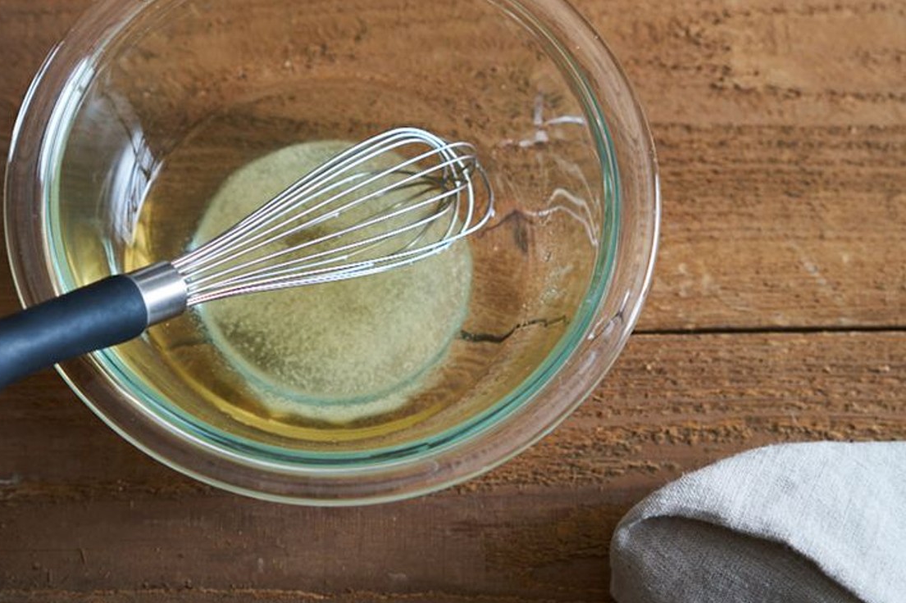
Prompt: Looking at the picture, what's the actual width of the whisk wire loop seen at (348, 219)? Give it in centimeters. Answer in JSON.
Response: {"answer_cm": 3.8}

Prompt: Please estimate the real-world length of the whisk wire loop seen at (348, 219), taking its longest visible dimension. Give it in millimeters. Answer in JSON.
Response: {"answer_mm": 102}

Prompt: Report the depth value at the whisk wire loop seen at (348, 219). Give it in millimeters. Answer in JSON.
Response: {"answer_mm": 669}

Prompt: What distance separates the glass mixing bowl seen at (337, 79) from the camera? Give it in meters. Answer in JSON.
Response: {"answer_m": 0.695}

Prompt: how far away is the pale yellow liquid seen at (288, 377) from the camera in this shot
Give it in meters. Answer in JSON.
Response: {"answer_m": 0.651}

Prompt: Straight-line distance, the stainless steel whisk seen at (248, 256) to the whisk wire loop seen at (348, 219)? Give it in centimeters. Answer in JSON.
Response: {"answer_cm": 3.9}

